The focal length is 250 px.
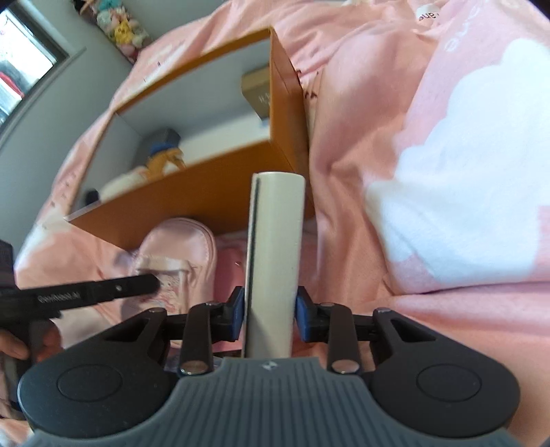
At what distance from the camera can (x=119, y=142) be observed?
0.36 metres

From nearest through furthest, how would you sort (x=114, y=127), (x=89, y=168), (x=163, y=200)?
1. (x=163, y=200)
2. (x=89, y=168)
3. (x=114, y=127)

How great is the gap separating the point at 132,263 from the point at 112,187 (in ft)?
0.35

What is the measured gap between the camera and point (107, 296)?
164mm

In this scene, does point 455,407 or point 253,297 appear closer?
point 455,407

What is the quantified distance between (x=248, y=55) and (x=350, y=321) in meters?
0.34

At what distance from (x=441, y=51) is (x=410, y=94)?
52mm

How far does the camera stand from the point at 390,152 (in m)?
0.16

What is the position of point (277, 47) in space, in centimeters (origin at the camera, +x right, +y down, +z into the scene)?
(0.7, -19.8, 22.6)

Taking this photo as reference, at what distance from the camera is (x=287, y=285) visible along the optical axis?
4.74 inches

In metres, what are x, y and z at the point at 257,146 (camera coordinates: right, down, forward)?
(-0.009, -0.055, 0.163)

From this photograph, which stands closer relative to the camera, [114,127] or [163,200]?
[163,200]

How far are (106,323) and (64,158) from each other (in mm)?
1511

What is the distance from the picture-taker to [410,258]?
0.13 metres

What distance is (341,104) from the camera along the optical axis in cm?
18.3

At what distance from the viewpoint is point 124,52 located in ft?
4.90

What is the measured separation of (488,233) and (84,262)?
48.1cm

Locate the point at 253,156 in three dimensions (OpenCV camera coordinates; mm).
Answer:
(-12, -51, 171)

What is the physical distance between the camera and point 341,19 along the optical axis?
356mm

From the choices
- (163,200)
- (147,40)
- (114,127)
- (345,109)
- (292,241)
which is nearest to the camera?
(292,241)

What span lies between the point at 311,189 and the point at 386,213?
0.269 feet

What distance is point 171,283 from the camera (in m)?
0.21

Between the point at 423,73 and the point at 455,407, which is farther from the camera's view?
the point at 423,73
